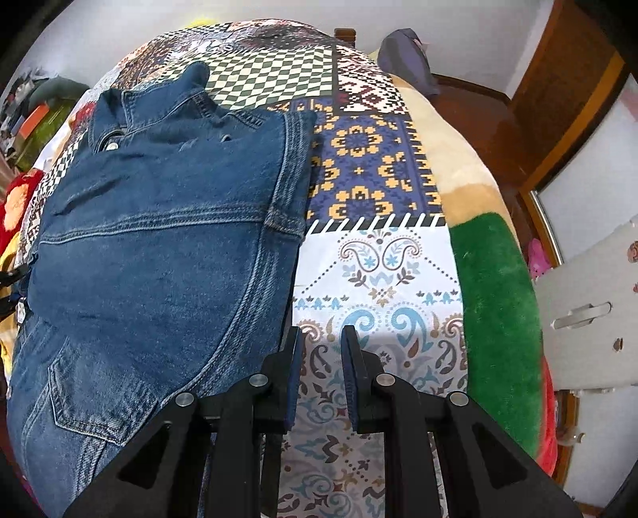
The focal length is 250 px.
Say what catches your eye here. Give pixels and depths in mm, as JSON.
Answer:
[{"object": "bedspread", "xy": [383, 279], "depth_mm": 140}]

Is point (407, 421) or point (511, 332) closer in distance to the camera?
point (407, 421)

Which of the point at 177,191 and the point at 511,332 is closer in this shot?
the point at 511,332

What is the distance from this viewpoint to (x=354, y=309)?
0.14 metres

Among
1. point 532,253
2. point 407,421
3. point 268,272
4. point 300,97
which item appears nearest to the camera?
point 407,421

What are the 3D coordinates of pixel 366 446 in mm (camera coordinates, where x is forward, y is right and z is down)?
(103, 23, 93)

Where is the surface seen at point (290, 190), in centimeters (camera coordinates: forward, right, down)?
(15.8, -2.1, -5.2)

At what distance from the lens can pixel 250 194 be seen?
0.498 feet

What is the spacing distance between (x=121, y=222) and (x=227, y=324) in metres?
0.14

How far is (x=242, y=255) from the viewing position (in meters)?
0.15

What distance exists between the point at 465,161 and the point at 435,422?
193 millimetres

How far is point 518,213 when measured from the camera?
2.714ft

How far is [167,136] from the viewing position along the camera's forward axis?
19.1 centimetres

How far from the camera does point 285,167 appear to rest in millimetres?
157

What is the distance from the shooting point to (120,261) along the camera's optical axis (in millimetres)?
144

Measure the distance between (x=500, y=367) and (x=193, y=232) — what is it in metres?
0.21

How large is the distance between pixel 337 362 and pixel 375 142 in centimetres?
17.0

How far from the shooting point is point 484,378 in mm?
102
